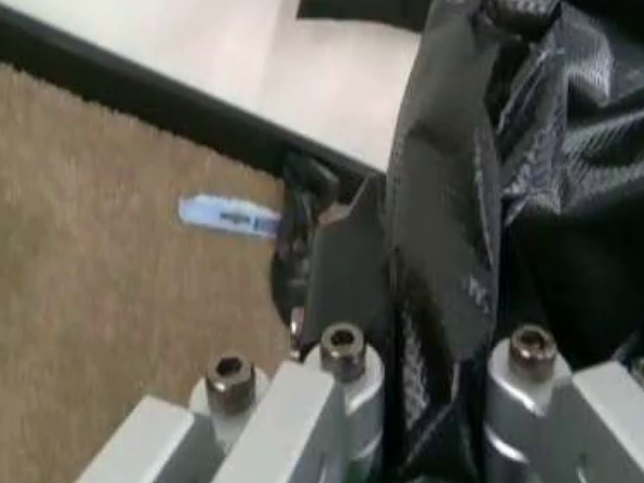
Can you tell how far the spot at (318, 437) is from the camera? 3.0 inches.
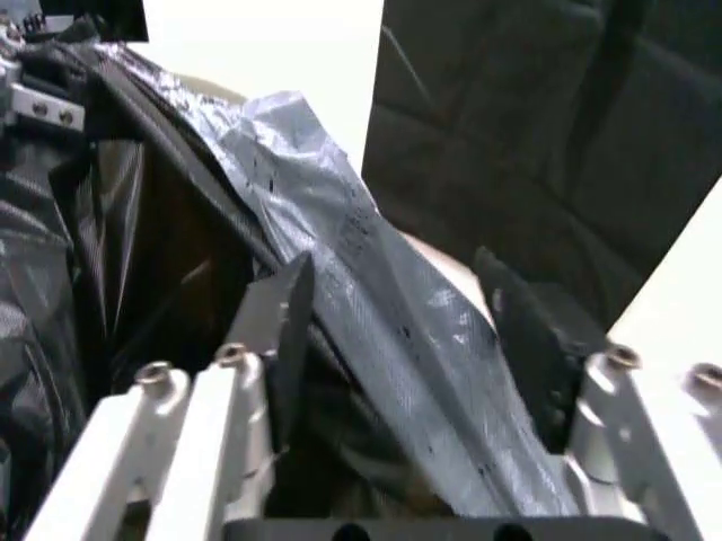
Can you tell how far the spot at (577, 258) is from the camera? 13.6 inches.
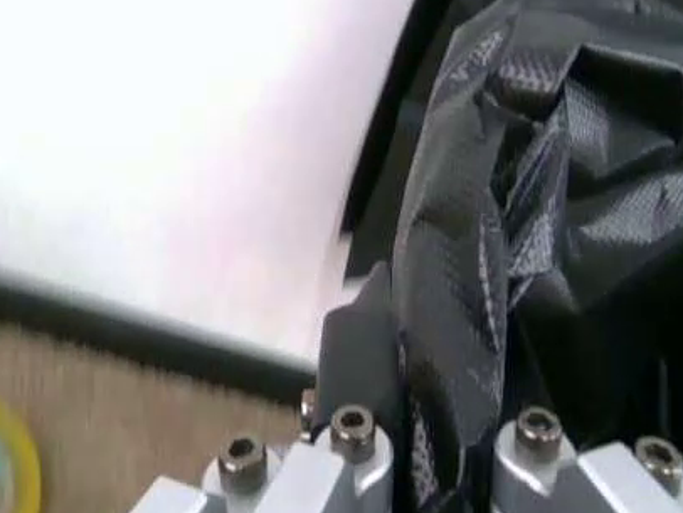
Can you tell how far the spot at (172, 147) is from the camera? 15.7 inches.
